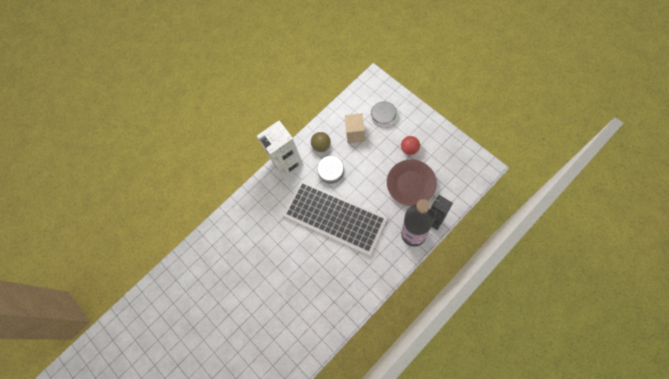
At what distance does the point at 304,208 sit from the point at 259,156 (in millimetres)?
853

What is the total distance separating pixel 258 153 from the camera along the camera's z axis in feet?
7.11

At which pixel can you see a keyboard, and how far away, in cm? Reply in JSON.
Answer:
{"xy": [335, 217], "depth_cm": 136.4}

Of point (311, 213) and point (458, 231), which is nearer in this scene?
point (311, 213)

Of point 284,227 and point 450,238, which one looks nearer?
point 284,227

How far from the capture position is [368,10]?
238.6 centimetres

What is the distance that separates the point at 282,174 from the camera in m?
1.40

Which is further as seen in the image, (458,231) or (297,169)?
(458,231)

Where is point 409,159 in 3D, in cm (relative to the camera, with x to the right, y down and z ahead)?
(23.8, -9.3, 140.0)

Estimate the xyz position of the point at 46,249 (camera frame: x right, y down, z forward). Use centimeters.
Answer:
(-136.4, 28.2, 210.5)

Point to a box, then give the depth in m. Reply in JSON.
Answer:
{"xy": [440, 211], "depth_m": 1.173}

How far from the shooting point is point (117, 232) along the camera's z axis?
2.10 m

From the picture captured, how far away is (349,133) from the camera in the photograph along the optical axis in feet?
4.57

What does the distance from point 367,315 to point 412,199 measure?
37.4 cm

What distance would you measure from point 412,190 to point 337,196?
0.23 meters

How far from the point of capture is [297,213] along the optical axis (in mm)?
1379

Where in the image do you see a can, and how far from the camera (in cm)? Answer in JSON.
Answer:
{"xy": [330, 170], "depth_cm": 139.7}

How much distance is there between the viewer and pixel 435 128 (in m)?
1.45

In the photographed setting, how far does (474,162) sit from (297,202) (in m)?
0.57

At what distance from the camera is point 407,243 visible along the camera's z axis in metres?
1.32

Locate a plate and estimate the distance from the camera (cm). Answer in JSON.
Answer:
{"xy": [411, 181], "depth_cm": 139.2}
